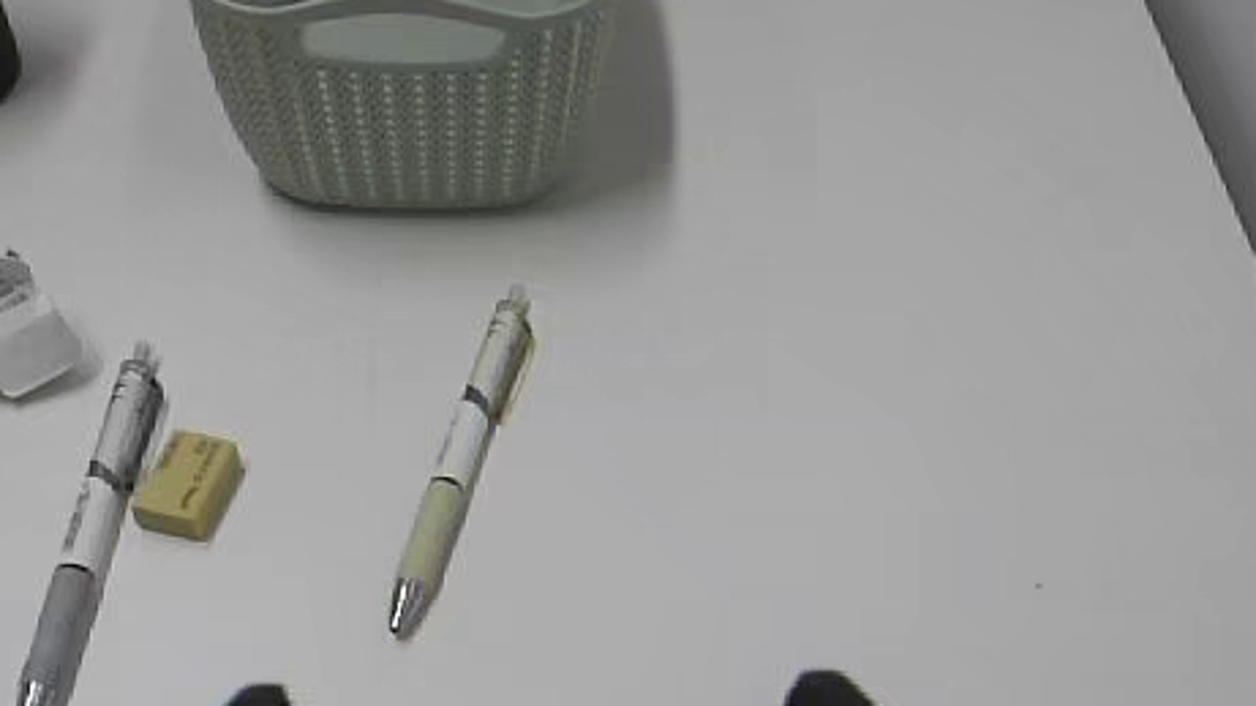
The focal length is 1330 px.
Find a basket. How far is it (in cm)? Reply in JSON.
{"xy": [401, 50], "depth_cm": 46.1}
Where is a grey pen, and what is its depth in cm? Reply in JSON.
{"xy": [134, 404], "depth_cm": 42.5}
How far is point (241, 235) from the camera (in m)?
0.486
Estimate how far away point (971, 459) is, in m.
0.435
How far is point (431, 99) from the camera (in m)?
0.445
